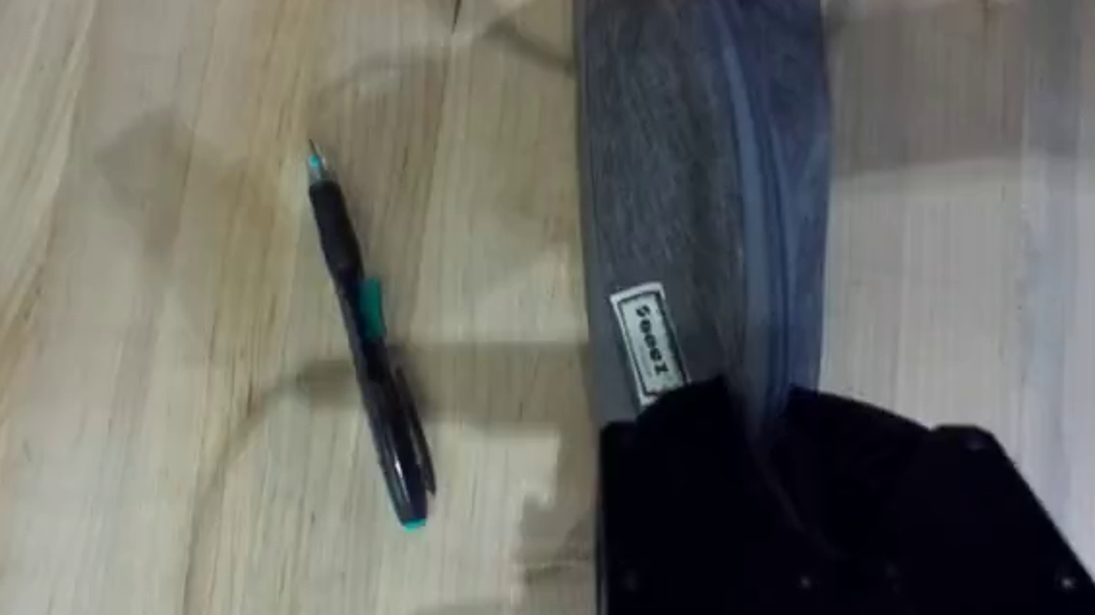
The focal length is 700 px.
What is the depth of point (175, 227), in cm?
26.3
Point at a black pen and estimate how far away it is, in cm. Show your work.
Position in the image: (401, 445)
Opposite edges: (316, 148), (423, 524)
Apparent size = √((423 - 316)² + (524 - 148)²) = 391 px
Real size ≈ 14.5 cm
Depth = focal length × real size / apparent size = 700 × 14.5 / 391 = 26.0 cm
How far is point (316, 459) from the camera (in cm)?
25.5
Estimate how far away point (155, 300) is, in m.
0.26
